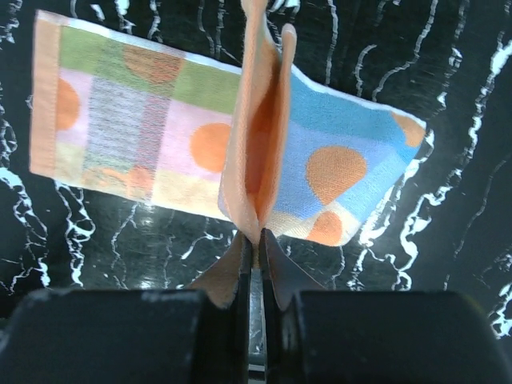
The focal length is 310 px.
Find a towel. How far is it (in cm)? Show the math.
Location: (146, 114)
Edges: (34, 50), (405, 167)
Size in the image = sqrt((405 - 34)^2 + (167 - 50)^2) = 389 px
Real size: about 31.3 cm
Distance = focal length * real size / size in the image = 310 * 31.3 / 389 = 24.9 cm
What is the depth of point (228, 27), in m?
0.240
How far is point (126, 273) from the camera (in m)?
0.325
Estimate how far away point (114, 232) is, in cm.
30.6
